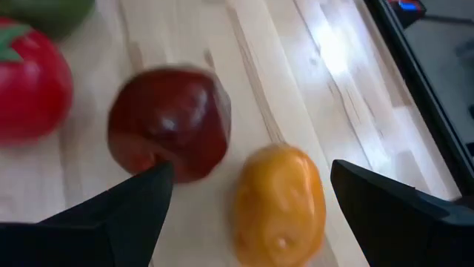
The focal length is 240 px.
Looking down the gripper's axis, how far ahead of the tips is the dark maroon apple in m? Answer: 0.024 meters
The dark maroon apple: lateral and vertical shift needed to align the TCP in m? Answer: 0.044 meters left, 0.020 meters up
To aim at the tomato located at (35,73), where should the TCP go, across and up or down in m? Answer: 0.113 meters left, 0.041 meters up
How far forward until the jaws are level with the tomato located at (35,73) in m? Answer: 0.028 meters
